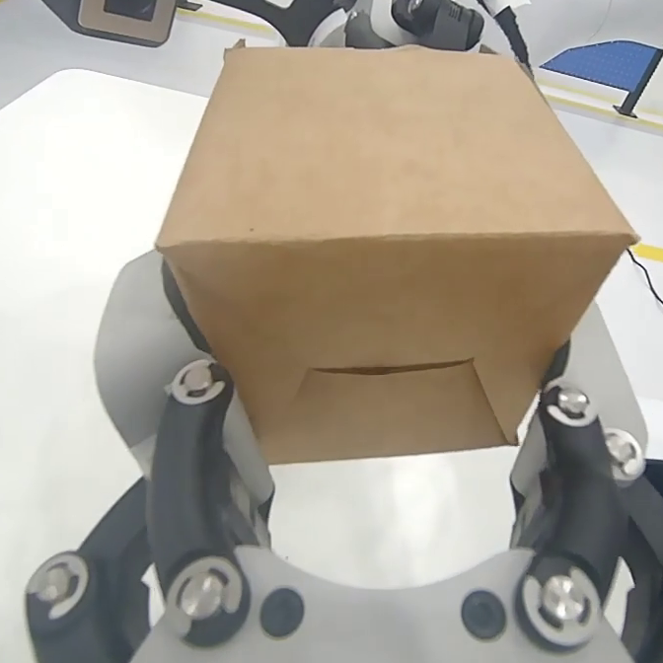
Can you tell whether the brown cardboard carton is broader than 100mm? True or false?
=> False.
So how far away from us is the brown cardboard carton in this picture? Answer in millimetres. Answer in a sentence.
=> It's 86mm away.
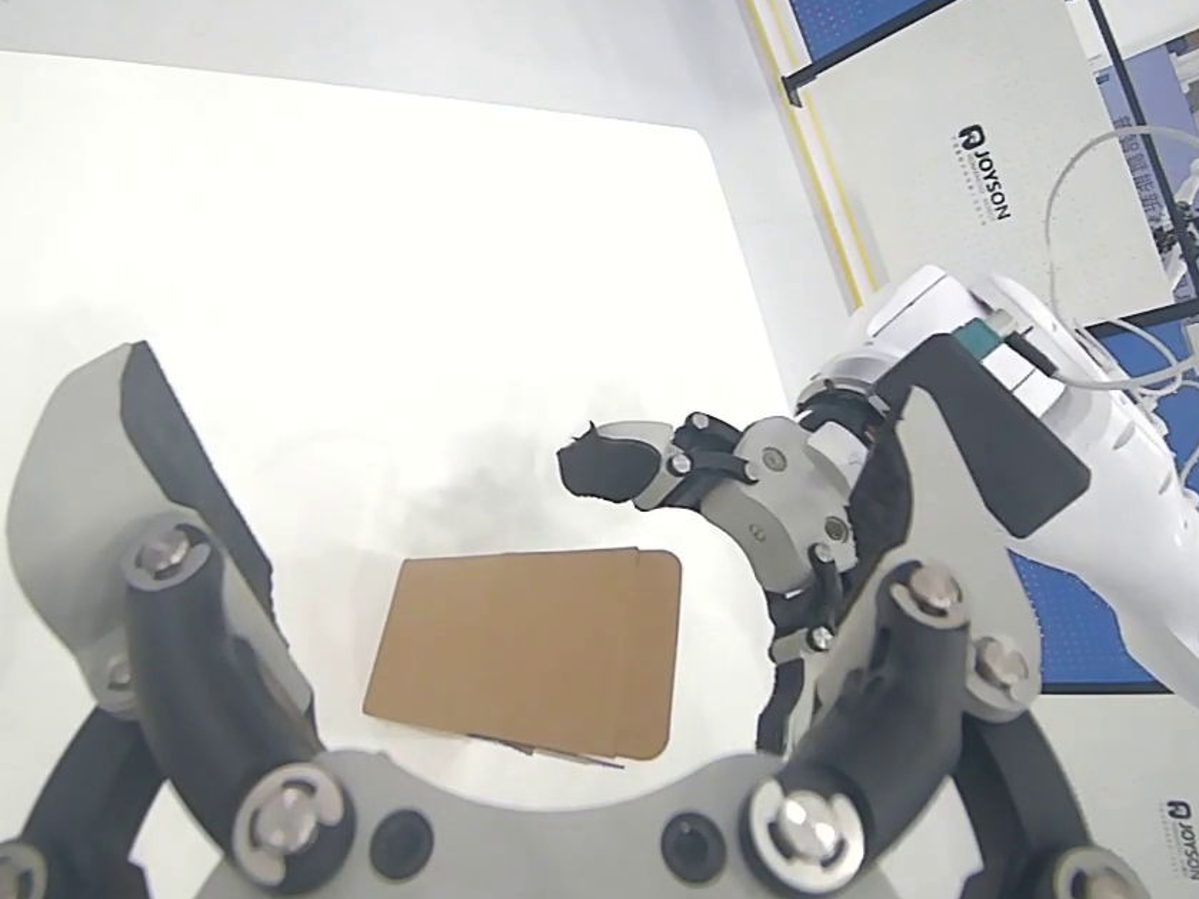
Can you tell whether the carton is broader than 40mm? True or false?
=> True.
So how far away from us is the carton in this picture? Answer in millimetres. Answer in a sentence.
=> It's 279mm away.
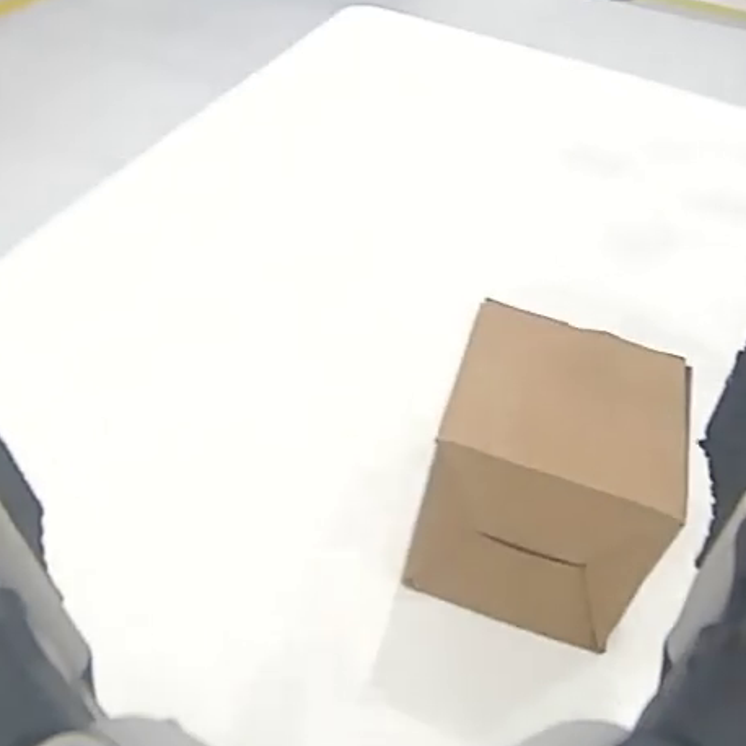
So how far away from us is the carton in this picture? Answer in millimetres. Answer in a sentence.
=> It's 235mm away.
